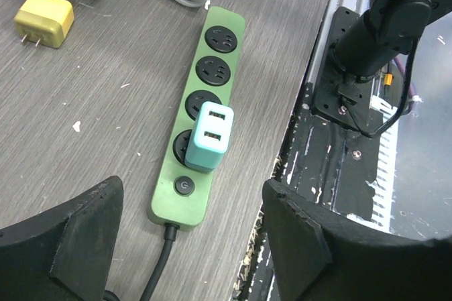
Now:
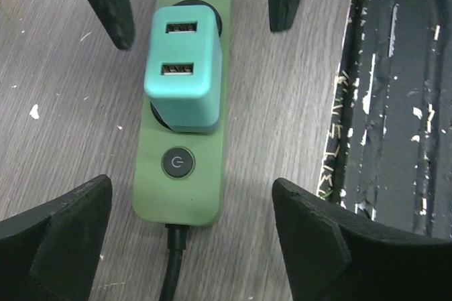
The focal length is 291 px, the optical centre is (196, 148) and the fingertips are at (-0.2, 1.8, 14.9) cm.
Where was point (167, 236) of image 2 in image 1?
[163, 231]
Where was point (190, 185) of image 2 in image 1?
[189, 200]
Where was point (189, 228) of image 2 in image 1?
[178, 228]
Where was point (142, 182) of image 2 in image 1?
[159, 192]
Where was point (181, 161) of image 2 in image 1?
[187, 185]
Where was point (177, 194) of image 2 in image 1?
[180, 204]
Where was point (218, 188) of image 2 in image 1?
[205, 206]
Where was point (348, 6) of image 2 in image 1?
[288, 120]
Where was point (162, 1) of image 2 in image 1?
[192, 85]
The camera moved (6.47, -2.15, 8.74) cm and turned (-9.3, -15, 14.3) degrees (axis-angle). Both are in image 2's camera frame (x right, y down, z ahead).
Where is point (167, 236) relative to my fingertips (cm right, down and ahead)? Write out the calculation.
Same point in image 1: (163, 231)
Lens distortion: small
Without the rotation = (163, 231) rotated by (9.3, 15, -14.3) degrees = (254, 179)
Disparity in x = 254 - 167 = 87 px
Pixels from centre = 254 - 196 = 58 px
Depth = (focal length * move right - pixels from centre * move ahead) / disparity = (291 * 6.47 - 58 * 8.74) / 87 = (1882.77 - 506.92) / 87 = 1375.85 / 87 = 15.8 cm
Right of the camera = (x - centre x) * depth / focal length = (167 - 196) * 15.8 / 291 = -1.6 cm
Down from the camera = (y - centre y) * depth / focal length = (236 - 148) * 15.8 / 291 = 4.8 cm
Offset = (right, down, depth) - fingertips = (-1.6, 4.8, 15.8) - (-0.2, 1.8, 14.9) = (-1.4, 3.0, 0.9) cm
Between the fingers? no
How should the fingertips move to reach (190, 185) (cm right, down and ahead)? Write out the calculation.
Same point in image 1: (189, 200)
Lens distortion: small
Without the rotation = (189, 200) rotated by (9.3, 15, -14.3) degrees = (273, 144)
Disparity in x = 273 - 190 = 83 px
Pixels from centre = 273 - 196 = 77 px
Depth = (focal length * move right - pixels from centre * move ahead) / disparity = (291 * 6.47 - 77 * 8.74) / 83 = (1882.77 - 672.98) / 83 = 1209.79 / 83 = 14.6 cm
Right of the camera = (x - centre x) * depth / focal length = (190 - 196) * 14.6 / 291 = -0.3 cm
Down from the camera = (y - centre y) * depth / focal length = (185 - 148) * 14.6 / 291 = 1.9 cm
Offset = (right, down, depth) - fingertips = (-0.3, 1.9, 14.6) - (-0.2, 1.8, 14.9) = (-0.1, 0.1, -0.3) cm
Between the fingers? yes
